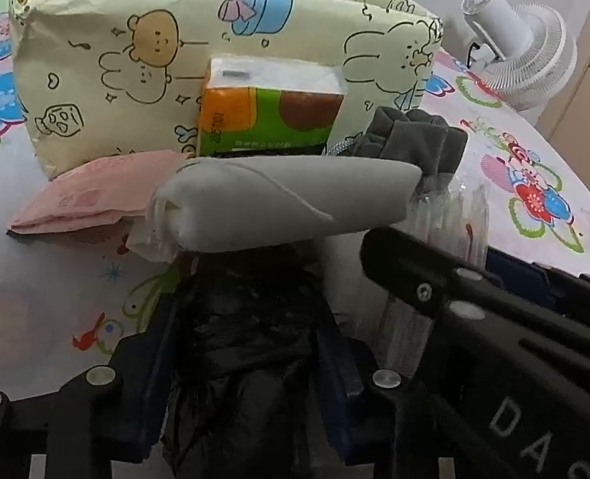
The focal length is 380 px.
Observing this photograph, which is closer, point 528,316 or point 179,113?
point 528,316

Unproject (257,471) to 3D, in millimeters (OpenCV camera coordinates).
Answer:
(-7, 59, 85)

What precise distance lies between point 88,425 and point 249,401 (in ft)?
0.14

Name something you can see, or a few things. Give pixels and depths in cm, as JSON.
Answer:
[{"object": "white fan", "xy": [522, 57], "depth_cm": 63.4}, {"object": "grey-white roll", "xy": [286, 199], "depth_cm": 8.7}, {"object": "cream cartoon-print fabric box", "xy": [210, 62], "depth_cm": 13.1}, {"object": "pink packet", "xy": [87, 199], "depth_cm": 12.1}, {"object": "orange-green tissue pack", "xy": [267, 113], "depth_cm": 13.3}]

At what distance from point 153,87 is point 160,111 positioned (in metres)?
0.01

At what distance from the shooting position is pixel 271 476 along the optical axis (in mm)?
85

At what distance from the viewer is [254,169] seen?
0.279 feet

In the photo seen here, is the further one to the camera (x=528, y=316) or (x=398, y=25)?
(x=398, y=25)

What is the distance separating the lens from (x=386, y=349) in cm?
11.7

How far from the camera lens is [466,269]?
0.300 ft

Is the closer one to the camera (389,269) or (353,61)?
(389,269)

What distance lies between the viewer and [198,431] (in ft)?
0.30

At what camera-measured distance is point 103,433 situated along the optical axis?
0.205ft

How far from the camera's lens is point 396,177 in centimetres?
10.0

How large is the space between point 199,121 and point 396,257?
8.5 centimetres

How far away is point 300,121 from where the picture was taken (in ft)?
0.46

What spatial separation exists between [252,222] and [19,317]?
0.11 m

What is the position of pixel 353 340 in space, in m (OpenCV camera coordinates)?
(0.016, 0.027, 0.099)
